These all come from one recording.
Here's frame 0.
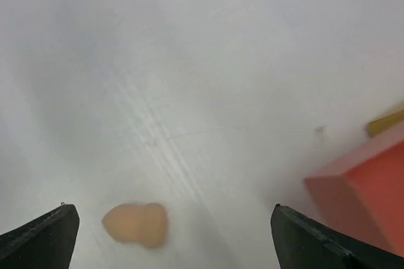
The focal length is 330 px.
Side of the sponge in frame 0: left.
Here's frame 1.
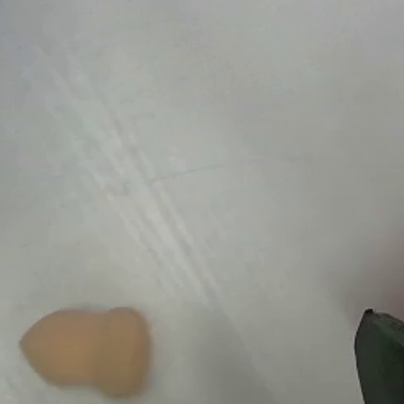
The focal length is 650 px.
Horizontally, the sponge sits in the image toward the left.
